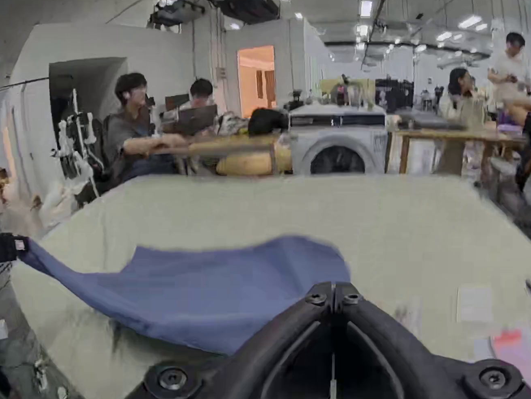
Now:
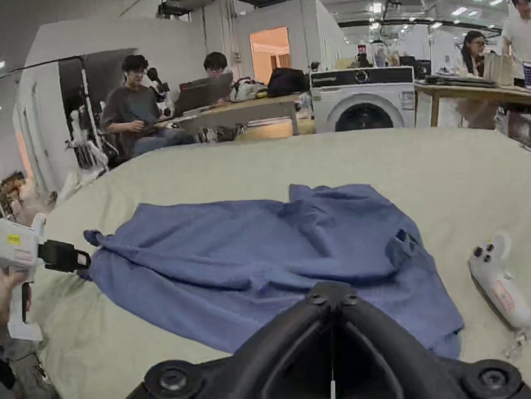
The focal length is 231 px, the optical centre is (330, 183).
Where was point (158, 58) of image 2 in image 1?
[146, 68]
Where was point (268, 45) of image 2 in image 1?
[254, 60]
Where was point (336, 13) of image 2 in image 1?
[323, 32]
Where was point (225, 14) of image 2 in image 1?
[215, 28]
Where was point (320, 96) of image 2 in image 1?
[297, 137]
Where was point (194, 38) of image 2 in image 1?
[182, 50]
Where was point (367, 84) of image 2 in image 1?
[342, 127]
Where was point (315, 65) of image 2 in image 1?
[297, 92]
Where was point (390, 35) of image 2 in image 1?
[375, 55]
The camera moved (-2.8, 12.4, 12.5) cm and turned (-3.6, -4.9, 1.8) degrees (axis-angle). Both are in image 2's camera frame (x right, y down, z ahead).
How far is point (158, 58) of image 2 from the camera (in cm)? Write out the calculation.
Same point in image 1: (146, 68)
Lens distortion: too large to triangulate
Estimated depth ≈ 373.6 cm
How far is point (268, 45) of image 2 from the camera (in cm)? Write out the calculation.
Same point in image 1: (254, 60)
Lens distortion: too large to triangulate
Estimated depth ≈ 547.6 cm
